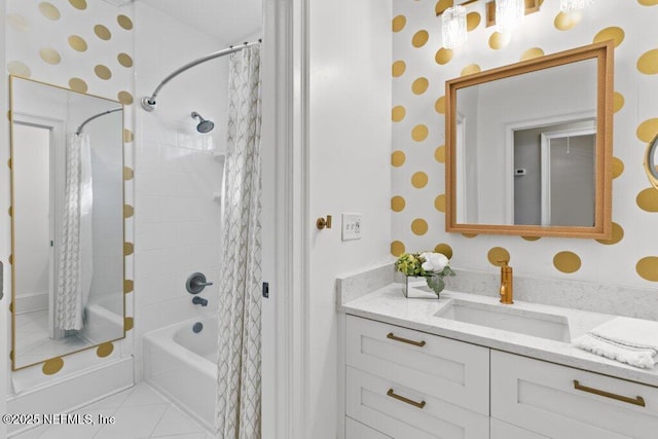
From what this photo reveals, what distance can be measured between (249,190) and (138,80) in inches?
57.0

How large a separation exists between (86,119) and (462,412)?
2.38 metres

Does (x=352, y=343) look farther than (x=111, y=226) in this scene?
No

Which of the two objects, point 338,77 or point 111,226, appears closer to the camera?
point 338,77

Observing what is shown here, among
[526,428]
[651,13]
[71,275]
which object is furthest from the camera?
[71,275]

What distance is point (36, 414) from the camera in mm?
1667

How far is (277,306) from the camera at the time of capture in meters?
1.12

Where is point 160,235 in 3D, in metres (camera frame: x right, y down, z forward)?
(-1.19, 0.12, 2.23)

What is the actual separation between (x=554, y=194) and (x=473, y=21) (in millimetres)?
868

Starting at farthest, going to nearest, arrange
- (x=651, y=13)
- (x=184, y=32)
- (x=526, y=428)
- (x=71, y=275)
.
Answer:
(x=184, y=32), (x=71, y=275), (x=651, y=13), (x=526, y=428)

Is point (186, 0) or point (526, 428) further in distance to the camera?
point (186, 0)

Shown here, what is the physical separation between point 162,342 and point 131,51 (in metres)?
1.91

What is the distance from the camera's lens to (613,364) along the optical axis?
80 cm

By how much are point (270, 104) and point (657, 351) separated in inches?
52.5

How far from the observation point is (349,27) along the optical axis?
1.37 meters

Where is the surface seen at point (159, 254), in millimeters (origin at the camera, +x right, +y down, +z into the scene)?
(-1195, 247, 2234)

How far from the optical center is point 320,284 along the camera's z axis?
1.20 meters

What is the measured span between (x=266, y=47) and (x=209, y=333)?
7.04ft

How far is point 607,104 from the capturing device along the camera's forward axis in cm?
116

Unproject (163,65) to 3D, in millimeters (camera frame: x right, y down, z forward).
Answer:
(-1179, -1101, 2258)

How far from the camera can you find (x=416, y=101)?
1602 mm

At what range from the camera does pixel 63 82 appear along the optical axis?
5.85 feet

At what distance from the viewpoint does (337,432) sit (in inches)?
51.6
